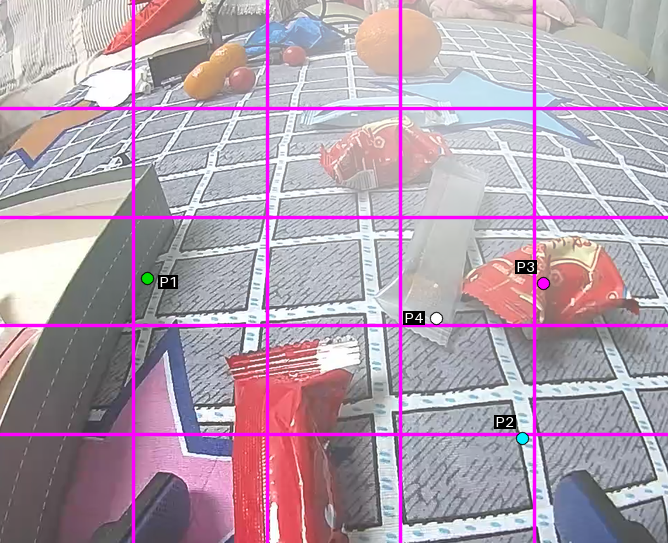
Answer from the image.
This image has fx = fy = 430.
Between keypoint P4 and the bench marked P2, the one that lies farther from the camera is keypoint P4.
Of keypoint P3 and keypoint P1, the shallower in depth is keypoint P3.
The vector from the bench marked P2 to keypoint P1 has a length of 15.5 centimeters.
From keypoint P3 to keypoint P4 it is 3.7 centimeters.
